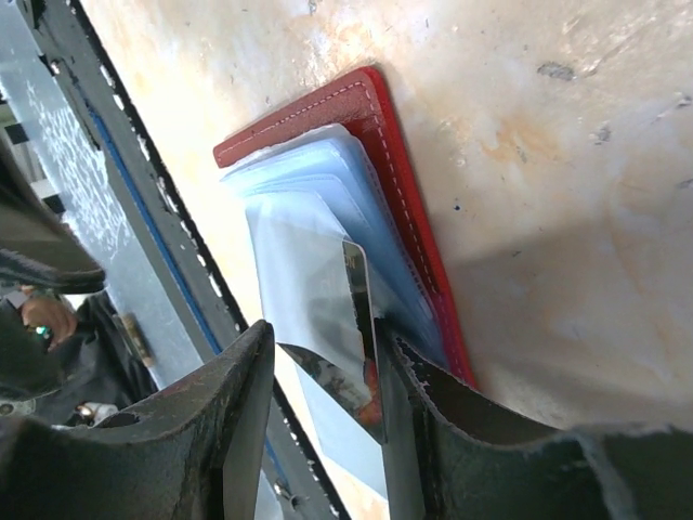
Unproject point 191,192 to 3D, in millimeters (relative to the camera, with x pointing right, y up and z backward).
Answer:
(-83, 36, -247)

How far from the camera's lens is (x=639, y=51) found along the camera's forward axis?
0.067 metres

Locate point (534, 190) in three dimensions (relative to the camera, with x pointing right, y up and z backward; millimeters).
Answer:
(36, 13, -90)

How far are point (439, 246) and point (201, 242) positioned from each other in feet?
0.616

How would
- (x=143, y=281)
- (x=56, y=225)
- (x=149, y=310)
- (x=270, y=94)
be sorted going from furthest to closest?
(x=149, y=310) → (x=143, y=281) → (x=270, y=94) → (x=56, y=225)

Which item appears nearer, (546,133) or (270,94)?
(546,133)

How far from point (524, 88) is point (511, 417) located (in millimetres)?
56

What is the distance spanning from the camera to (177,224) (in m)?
0.291

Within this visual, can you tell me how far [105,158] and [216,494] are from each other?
33.2cm

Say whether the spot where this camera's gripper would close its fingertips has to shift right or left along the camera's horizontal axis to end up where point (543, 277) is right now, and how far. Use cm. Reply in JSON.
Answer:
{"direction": "right", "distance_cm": 4.8}

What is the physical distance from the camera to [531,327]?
0.105 meters

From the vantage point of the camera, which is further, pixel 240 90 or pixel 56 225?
pixel 240 90

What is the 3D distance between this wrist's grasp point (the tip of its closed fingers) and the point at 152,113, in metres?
0.166

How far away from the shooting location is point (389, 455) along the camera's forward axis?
0.109 m

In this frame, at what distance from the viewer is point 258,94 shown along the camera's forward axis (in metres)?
0.154

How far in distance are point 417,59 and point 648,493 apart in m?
0.088

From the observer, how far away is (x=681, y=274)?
7.6 cm

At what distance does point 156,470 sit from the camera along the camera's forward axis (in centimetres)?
4.7

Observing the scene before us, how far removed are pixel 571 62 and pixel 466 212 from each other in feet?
0.125

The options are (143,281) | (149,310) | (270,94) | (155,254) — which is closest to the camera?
(270,94)

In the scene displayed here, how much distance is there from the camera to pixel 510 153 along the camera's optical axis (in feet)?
0.298

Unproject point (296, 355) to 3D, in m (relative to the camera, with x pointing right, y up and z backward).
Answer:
(-0.018, -0.034, -0.165)

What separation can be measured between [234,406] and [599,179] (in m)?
0.076

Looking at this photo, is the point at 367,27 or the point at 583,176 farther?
the point at 367,27

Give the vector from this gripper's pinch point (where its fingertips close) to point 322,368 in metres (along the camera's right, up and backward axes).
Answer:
(-0.001, -0.014, -0.004)

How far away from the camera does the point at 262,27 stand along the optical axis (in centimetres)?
13.6

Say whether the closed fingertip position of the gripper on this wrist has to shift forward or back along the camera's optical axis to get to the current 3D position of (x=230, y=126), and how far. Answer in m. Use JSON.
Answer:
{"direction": "forward", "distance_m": 0.031}
